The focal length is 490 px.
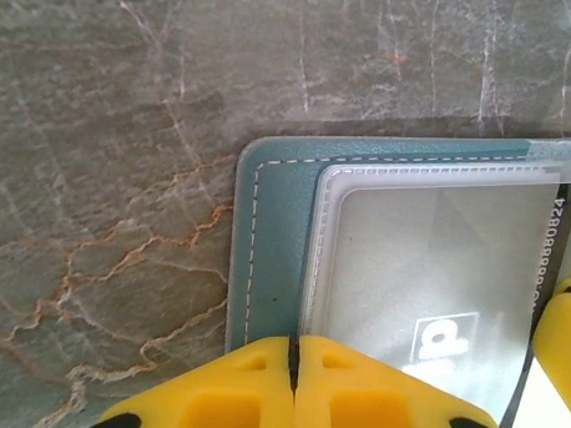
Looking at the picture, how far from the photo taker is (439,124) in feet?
0.299

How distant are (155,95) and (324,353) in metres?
0.050

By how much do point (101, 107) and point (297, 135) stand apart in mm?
31

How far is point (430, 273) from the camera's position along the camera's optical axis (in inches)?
3.82

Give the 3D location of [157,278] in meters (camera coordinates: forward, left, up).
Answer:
(0.083, 0.021, -0.011)

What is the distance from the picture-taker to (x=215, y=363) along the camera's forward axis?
80mm

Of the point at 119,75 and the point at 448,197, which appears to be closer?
the point at 119,75

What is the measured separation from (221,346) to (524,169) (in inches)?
2.70

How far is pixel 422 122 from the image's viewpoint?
0.089 meters

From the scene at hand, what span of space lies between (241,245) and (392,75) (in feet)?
0.128

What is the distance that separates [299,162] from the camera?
0.267 ft

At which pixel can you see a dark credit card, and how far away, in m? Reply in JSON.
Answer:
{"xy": [430, 255], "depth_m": 0.095}

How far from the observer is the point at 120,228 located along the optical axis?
0.076 m

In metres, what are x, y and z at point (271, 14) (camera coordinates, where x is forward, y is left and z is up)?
(0.071, 0.002, 0.030)

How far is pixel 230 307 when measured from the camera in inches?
3.50

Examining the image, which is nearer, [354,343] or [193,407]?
[193,407]

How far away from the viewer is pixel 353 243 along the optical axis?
0.089m
